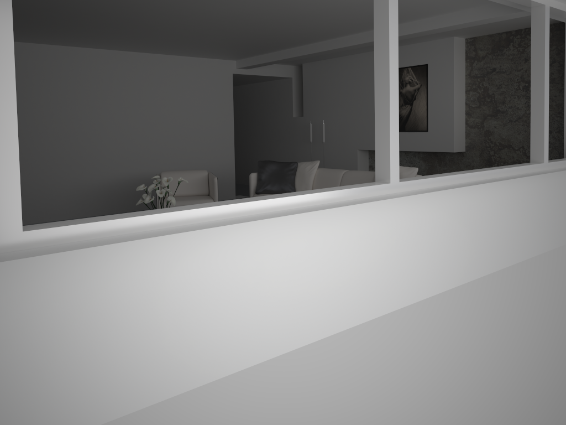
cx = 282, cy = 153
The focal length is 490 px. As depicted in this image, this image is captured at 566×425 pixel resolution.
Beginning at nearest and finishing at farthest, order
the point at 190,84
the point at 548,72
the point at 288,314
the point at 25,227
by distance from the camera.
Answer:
the point at 25,227, the point at 288,314, the point at 548,72, the point at 190,84

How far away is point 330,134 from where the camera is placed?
8.89 m

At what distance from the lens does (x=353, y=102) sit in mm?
8405

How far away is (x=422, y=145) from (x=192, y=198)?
139 inches

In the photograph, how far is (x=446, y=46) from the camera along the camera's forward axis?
6.95m

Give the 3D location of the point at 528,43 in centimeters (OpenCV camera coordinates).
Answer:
(319, -144, 634)

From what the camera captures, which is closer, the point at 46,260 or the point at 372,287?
the point at 46,260

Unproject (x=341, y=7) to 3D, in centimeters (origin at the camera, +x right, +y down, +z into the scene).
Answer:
(61, -152, 507)

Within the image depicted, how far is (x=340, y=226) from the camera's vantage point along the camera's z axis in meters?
2.96

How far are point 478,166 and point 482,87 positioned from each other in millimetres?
1128

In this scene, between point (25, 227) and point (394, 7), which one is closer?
point (25, 227)

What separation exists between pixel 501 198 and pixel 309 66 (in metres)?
5.61

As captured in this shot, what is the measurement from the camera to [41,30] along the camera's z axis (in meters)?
5.89

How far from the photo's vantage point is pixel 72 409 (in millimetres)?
2009

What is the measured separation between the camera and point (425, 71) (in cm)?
723

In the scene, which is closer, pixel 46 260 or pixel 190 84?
pixel 46 260

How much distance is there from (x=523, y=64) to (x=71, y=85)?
20.6 ft

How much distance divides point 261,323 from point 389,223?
1135mm

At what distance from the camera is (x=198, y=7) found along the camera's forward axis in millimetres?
4952

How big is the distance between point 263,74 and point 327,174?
345 centimetres

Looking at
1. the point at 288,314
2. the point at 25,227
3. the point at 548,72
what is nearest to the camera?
the point at 25,227

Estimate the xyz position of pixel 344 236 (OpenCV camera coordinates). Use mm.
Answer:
(378, 503, 2987)

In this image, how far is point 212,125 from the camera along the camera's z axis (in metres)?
8.54
